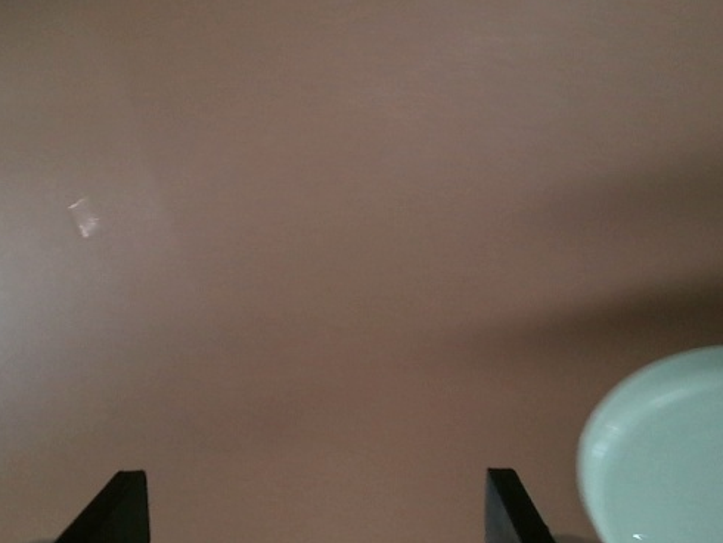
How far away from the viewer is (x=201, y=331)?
1.509ft

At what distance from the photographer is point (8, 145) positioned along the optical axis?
0.497 metres

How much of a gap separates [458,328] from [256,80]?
8.31 inches

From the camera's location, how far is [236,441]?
0.477 meters

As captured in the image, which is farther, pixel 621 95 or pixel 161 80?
pixel 161 80

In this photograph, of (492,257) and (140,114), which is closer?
(492,257)

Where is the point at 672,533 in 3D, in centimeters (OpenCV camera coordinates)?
(17.8, 15.0, 32.9)

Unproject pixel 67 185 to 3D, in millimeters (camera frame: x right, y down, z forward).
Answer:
(-251, -74, 480)

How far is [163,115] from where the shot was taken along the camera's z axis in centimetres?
41.9

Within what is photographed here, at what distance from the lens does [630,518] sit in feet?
1.105

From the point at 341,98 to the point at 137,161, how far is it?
0.600 ft

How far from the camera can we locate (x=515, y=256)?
13.39 inches

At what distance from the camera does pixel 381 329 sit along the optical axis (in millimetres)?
391

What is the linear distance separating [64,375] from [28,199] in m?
0.173

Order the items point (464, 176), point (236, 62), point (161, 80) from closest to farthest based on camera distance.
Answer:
point (464, 176) < point (236, 62) < point (161, 80)

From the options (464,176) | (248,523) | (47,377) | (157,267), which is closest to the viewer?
(464,176)

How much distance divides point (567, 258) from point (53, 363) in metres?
0.486

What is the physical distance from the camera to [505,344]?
357mm

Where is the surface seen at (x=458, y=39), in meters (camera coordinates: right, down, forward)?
(0.054, -0.131, 0.320)

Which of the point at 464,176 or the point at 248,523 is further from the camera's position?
the point at 248,523

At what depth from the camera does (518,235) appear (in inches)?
13.23

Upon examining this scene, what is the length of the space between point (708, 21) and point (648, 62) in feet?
0.098

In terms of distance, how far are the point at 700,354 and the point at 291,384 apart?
27.1cm
